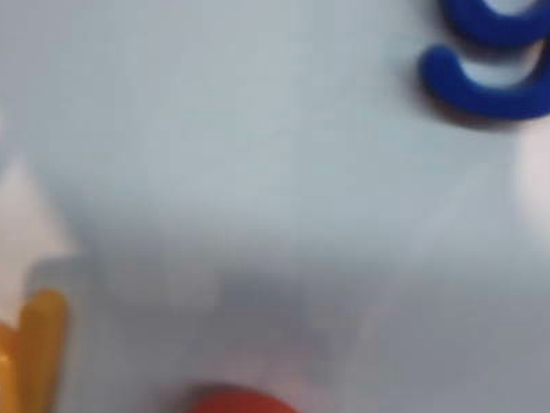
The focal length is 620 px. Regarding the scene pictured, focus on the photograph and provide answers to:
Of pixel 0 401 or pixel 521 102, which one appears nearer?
pixel 521 102

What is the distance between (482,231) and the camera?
95 mm

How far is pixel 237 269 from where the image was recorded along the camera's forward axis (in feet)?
0.33

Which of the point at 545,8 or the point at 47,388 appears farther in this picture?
the point at 47,388

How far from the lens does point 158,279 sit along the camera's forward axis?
104mm

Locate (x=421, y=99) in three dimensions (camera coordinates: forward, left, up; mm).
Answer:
(91, -21, 16)

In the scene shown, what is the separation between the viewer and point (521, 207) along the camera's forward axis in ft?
0.31

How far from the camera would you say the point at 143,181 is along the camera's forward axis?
9.9 centimetres

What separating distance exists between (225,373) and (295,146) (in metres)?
0.04

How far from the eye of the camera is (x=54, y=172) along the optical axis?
0.330 feet

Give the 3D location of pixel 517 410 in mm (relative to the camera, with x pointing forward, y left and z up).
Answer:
(103, -41, -35)

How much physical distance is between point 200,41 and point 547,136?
2.07 inches

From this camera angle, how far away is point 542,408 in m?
0.10

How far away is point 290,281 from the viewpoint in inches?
3.99

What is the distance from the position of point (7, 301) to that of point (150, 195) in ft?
0.11

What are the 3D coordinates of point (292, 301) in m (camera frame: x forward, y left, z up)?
(0.102, -0.003, -0.016)

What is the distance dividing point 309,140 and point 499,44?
30 millimetres

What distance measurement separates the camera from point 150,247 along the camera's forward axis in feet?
0.34

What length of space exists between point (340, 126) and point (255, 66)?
1.5cm

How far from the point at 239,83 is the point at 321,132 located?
0.047ft
